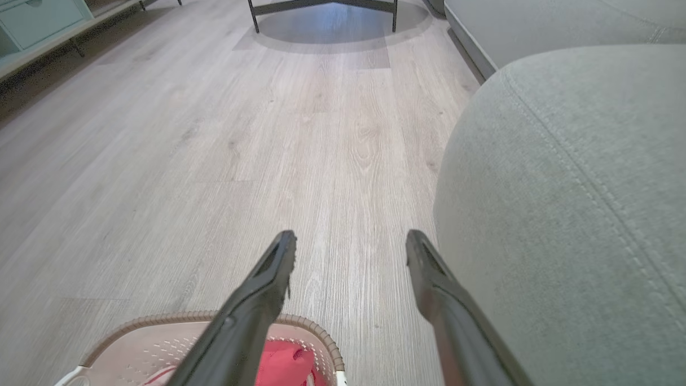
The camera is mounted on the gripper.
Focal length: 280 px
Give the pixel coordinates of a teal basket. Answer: I don't see the teal basket anywhere in the frame.
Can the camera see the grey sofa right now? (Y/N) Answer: Y.
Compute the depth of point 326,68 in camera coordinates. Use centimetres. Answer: The distance between the lens and point 326,68 is 110.7 centimeters.
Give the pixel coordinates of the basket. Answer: 157,337
